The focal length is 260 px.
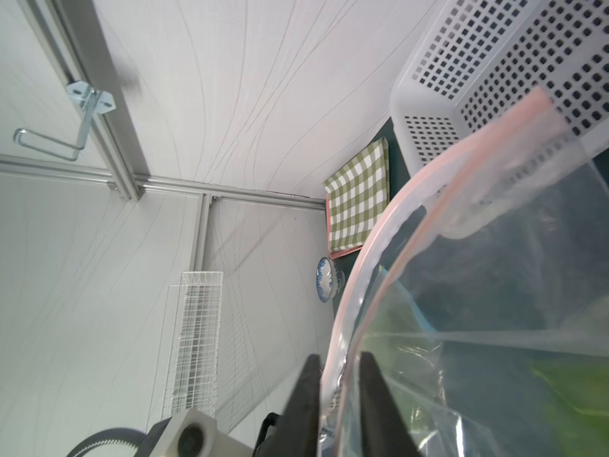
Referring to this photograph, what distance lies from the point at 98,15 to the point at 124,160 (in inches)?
12.16

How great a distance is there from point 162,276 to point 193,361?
0.218m

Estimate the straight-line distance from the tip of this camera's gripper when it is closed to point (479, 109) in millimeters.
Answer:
421

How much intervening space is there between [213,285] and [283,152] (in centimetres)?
38.5

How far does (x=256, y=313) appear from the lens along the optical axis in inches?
30.62

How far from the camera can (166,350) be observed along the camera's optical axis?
2.193ft

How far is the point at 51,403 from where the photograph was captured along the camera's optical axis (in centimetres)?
58.7

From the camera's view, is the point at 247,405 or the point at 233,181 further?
the point at 233,181

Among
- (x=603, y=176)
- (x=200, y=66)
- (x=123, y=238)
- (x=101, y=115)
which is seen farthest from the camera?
(x=123, y=238)

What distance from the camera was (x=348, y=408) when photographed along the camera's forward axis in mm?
114

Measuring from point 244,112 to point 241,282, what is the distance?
446 mm

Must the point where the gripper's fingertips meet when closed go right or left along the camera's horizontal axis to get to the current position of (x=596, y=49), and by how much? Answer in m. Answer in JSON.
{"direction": "right", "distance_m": 0.294}

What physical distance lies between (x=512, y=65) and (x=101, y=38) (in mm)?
610

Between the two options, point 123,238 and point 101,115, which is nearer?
point 101,115

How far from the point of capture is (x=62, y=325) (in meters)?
0.635

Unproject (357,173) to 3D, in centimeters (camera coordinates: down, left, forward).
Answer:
(-13.6, -14.6, 66.7)

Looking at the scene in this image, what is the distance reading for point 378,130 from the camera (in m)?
0.635

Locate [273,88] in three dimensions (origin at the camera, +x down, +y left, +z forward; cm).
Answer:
(-26.1, 5.8, 52.0)

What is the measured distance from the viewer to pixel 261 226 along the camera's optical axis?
874 millimetres

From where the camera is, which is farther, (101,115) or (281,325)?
(281,325)

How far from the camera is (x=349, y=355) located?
0.377 feet

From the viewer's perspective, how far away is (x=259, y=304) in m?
0.790

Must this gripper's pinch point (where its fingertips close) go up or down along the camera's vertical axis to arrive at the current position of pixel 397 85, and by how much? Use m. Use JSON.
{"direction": "up", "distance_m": 0.260}

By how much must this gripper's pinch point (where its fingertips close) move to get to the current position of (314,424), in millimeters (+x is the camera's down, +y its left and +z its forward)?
(2, 10, -23)

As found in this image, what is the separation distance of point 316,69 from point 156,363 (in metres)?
0.705

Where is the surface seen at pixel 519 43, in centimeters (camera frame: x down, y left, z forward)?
(-23.1, -28.7, 30.3)

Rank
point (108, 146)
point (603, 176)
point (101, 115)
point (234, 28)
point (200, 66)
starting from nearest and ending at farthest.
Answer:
point (603, 176) < point (234, 28) < point (200, 66) < point (101, 115) < point (108, 146)
